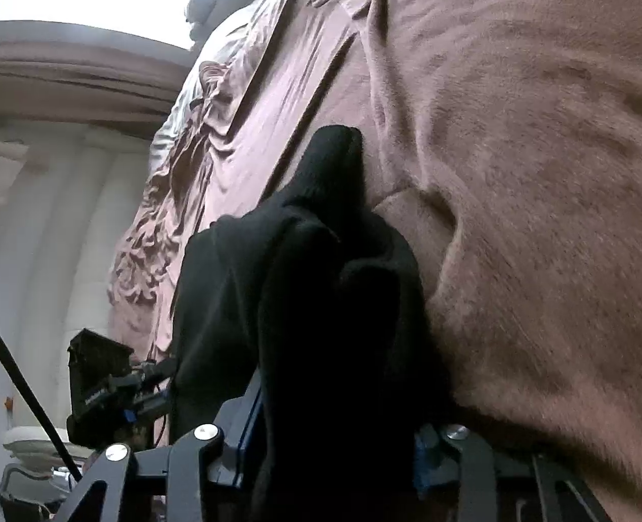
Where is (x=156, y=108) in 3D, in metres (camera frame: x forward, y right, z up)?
(1.549, -0.935, 0.890)

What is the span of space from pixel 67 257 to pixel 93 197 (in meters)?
0.379

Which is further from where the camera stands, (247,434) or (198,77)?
(198,77)

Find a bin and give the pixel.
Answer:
(24, 500)

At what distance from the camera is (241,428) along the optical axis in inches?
2.91

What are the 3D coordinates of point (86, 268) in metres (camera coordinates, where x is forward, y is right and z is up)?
(1.343, -1.188, -0.004)

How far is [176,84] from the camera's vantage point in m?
1.517

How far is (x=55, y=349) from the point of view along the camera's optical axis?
3.705 ft

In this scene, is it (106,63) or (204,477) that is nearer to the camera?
(204,477)

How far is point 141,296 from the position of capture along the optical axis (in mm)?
888

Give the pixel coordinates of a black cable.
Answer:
(4, 348)

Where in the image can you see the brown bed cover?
(563,205)

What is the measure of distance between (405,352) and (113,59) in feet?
6.590

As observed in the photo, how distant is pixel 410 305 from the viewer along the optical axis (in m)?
0.090

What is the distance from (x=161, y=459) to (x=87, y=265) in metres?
1.723

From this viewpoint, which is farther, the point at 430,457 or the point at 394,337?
the point at 394,337

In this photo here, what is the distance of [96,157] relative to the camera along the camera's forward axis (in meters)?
1.569

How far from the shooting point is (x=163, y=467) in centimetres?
5.9

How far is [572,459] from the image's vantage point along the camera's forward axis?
55 mm

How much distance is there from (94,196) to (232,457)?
1955mm
